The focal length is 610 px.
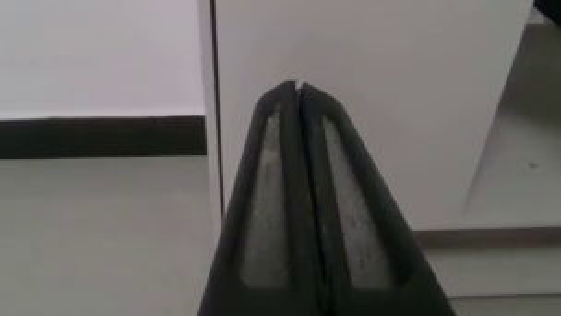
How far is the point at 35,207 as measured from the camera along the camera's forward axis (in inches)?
31.38

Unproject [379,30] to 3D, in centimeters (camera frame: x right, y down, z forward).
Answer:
(7.4, -9.7, 46.0)

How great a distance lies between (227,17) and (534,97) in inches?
19.97

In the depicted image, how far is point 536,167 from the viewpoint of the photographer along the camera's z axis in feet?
2.30

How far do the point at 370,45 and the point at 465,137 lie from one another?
14.5cm

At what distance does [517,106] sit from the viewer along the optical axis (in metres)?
0.77

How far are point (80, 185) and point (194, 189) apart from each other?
6.22 inches

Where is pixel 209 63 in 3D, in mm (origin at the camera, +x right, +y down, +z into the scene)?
(-54, -71, 448)

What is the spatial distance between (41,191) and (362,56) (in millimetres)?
536

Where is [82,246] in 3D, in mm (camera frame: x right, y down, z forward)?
(-253, 112, 760)

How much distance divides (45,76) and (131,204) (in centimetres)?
20.4

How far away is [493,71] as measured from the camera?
0.50m

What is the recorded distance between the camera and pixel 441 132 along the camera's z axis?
544 mm

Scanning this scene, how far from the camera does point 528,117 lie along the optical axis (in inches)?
29.82

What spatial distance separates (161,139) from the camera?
0.85 meters

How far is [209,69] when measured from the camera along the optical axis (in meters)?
0.45

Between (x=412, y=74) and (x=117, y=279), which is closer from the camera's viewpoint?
(x=412, y=74)

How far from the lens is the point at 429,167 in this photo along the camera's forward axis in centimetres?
57.3

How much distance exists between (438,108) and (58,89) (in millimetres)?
514

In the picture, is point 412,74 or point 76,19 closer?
point 412,74
